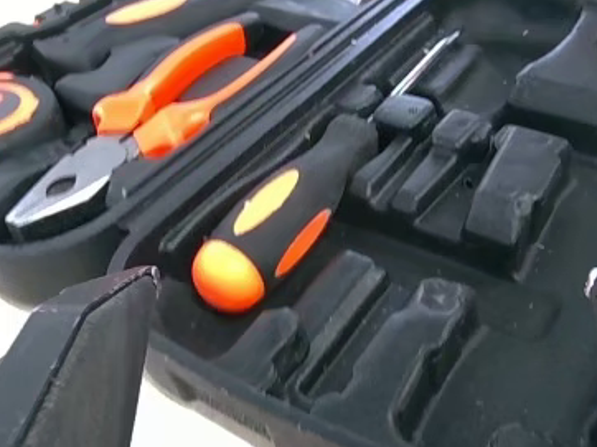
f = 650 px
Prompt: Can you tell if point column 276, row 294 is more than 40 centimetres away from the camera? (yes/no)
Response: no

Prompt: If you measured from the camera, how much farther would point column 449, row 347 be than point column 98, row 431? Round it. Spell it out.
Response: eight centimetres

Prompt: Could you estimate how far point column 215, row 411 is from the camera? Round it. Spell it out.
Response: seventeen centimetres

